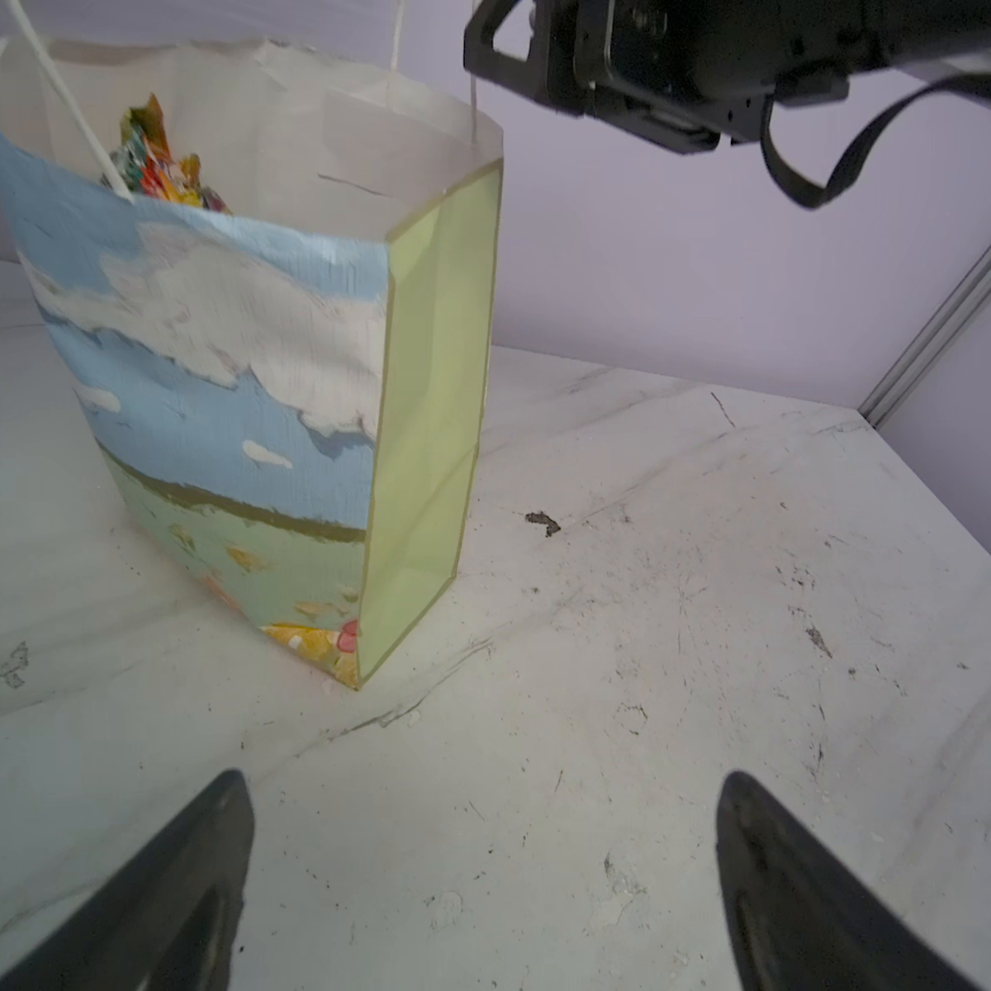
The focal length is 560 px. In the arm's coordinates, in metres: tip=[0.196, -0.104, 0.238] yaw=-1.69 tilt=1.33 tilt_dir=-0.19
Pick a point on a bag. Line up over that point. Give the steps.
Bag: at (270, 342)
Spot straight below the gripper: below the image
Error right in the image ≈ -0.073 m
Error up in the image ≈ 0.138 m
Image right, in the arm's axes = (cos(yaw), sin(yaw)) = (cos(-1.69), sin(-1.69)) = (-0.119, -0.993)
Image up, in the arm's axes = (-sin(yaw), cos(yaw)) = (0.993, -0.119)
Move = error right × image right + error up × image up = -0.073 × (-0.119, -0.993) + 0.138 × (0.993, -0.119) = (0.146, 0.056) m
Goal = tip + move = (0.196, -0.104) + (0.146, 0.056) = (0.342, -0.048) m
Length of the move = √(0.146² + 0.056²) = 0.156 m
Already lined up (within 0.02 m)? 0.156 ≥ 0.02, so no
